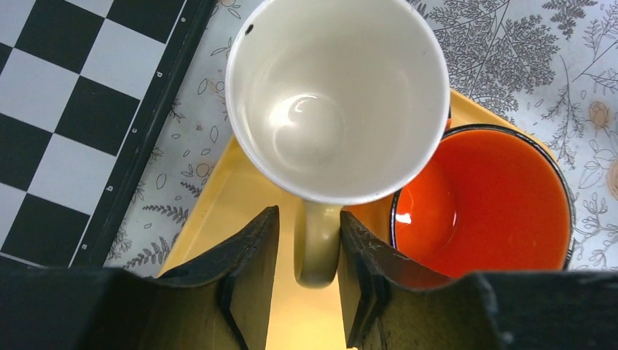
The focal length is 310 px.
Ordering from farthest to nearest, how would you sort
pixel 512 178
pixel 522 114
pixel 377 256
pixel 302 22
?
pixel 522 114
pixel 512 178
pixel 302 22
pixel 377 256

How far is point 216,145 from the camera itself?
8.06 inches

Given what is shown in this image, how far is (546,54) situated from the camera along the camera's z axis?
0.237m

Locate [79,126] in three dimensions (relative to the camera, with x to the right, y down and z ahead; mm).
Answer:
(-131, -29, 175)

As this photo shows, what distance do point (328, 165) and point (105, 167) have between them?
130mm

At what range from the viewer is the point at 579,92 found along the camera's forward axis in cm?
24.0

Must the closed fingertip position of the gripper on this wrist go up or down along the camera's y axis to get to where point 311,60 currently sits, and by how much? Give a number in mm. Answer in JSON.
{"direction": "up", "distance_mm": 69}

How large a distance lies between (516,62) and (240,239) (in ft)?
0.809

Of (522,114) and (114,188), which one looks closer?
(114,188)

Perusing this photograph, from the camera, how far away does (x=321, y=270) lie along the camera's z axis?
123 millimetres

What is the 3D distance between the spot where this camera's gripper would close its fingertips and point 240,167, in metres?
0.074

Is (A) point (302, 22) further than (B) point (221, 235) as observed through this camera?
No

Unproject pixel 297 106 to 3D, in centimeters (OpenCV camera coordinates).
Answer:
(-0.6, -3.3, 14.4)

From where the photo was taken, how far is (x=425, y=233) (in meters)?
0.214

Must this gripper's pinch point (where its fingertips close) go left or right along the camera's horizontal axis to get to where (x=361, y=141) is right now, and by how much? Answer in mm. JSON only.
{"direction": "right", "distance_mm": 24}

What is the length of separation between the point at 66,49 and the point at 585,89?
0.358 metres

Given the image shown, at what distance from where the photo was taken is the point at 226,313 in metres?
0.060

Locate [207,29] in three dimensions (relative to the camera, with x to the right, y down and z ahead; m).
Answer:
(-0.068, -0.098, 0.204)

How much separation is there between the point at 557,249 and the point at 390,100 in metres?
0.113

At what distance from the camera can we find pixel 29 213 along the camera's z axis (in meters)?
0.172

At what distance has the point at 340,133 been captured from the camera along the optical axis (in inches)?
5.70

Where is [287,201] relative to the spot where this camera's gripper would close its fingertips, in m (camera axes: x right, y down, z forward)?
(-0.013, -0.003, 0.059)

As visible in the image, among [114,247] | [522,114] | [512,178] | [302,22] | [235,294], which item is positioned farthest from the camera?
[522,114]

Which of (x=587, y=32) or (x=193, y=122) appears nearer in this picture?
(x=193, y=122)

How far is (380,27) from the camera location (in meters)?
0.118

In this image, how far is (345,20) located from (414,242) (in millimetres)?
152

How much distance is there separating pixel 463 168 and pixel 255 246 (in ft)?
0.505
